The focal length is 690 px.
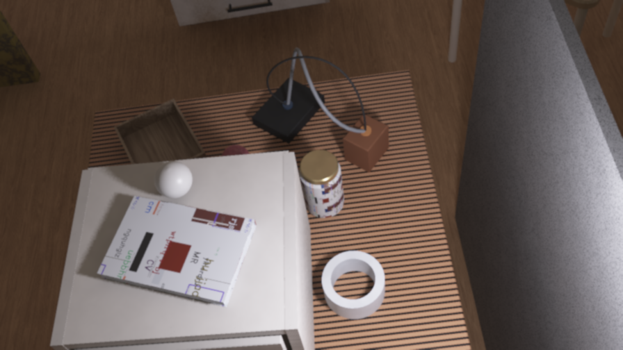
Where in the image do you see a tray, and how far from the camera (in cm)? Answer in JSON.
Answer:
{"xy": [159, 136], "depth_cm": 144.1}

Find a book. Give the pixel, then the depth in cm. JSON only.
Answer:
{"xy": [179, 250], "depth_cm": 98.6}

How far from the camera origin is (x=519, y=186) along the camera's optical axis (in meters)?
1.267

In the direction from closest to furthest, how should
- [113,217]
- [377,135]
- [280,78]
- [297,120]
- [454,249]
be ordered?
[113,217]
[377,135]
[297,120]
[454,249]
[280,78]

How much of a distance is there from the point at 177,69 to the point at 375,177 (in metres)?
1.368

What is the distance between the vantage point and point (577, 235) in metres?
0.986

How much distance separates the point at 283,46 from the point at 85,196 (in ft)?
5.053

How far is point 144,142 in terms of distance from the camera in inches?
56.59

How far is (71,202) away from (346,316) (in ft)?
4.409

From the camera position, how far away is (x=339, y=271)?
1213 mm

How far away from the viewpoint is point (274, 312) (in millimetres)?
936

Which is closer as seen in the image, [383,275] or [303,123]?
[383,275]

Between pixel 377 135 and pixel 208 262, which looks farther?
pixel 377 135

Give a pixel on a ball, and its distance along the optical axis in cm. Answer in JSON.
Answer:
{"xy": [173, 179], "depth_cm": 101.3}

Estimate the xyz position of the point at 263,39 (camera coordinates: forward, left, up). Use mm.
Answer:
(2536, 175, 496)

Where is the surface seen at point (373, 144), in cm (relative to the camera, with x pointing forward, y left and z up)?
(128.8, -11.6, 5.8)

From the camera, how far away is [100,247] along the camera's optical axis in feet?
3.348

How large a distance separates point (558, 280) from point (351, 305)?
1.097 ft

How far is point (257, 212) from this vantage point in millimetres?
1027

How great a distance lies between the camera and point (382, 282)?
3.803 ft

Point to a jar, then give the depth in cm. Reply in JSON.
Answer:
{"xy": [321, 183], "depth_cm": 119.7}
